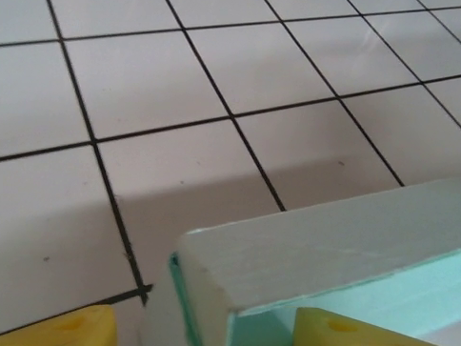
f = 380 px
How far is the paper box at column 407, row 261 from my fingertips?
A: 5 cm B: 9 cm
A: 5 cm
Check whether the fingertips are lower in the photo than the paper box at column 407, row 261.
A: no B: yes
B: yes
